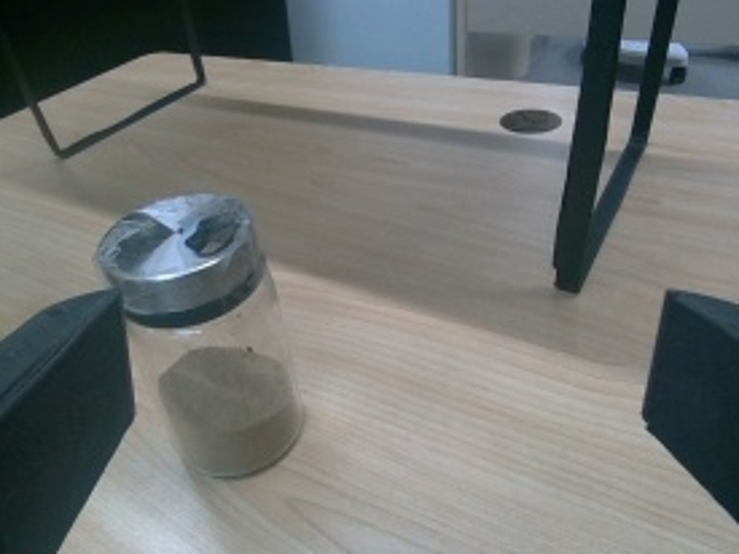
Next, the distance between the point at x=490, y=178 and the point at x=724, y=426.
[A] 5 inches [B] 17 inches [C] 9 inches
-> B
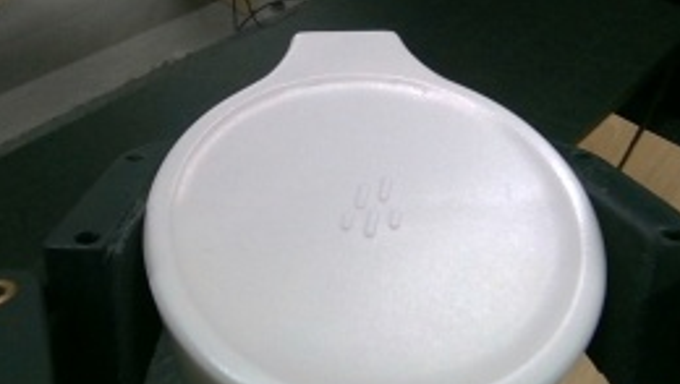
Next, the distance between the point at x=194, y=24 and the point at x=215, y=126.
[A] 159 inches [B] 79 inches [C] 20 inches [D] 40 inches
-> B
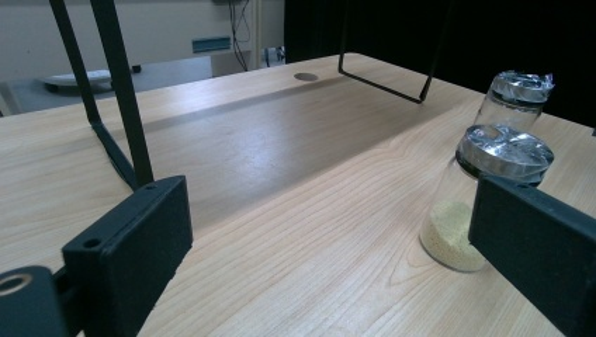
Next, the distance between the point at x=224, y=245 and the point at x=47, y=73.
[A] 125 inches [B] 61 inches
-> B
